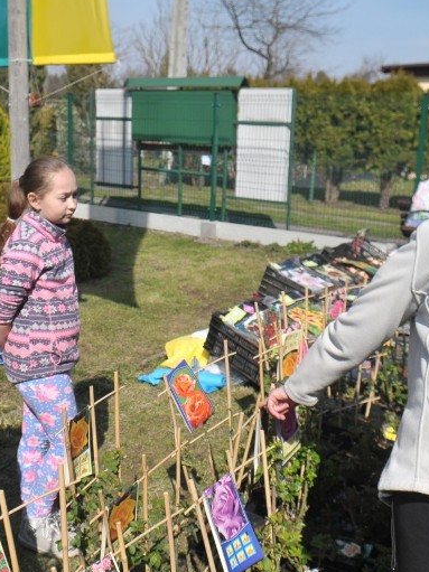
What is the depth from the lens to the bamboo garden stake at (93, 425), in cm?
226.2
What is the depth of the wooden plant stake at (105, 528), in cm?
205.7
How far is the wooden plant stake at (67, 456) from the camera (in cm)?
215.1
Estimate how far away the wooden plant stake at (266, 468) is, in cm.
250.8
